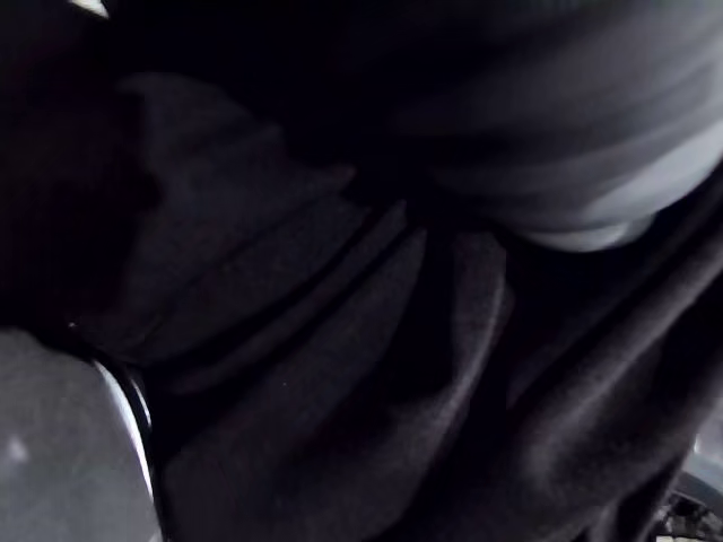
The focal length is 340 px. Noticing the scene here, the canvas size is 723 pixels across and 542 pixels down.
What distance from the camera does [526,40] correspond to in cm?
6.7

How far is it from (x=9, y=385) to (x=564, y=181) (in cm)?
12.1

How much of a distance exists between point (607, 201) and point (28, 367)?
0.423 ft

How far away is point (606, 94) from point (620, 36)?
0.036 ft

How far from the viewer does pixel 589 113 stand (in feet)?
0.245

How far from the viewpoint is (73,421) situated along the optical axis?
0.076 m

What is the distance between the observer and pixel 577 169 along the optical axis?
0.066 m

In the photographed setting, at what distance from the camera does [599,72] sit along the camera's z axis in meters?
0.068

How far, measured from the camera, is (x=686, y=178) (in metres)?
0.063

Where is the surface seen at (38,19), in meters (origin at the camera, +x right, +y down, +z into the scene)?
(-0.097, -0.077, 0.097)

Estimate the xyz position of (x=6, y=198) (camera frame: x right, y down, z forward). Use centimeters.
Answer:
(-9.4, -2.2, 8.7)

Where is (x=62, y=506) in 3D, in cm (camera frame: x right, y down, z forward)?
(-6.5, 4.8, 7.1)

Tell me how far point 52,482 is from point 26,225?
0.209 ft

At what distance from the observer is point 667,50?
6.4cm

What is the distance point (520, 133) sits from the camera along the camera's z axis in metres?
0.063

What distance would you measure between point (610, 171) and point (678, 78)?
0.025 metres

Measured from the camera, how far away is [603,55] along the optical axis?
6.5 centimetres
